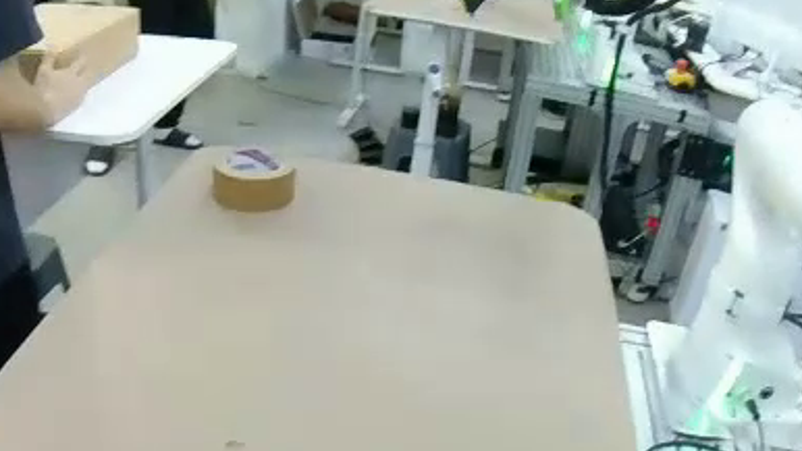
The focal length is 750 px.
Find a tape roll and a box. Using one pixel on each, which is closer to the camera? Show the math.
Tape roll: pixel (250, 183), depth: about 93.1 cm
Box: pixel (98, 34), depth: about 130.1 cm
Compare the depths: 93.1 < 130.1
Closer to the camera: tape roll
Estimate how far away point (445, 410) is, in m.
0.678
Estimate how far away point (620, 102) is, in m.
2.185
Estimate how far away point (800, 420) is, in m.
0.899
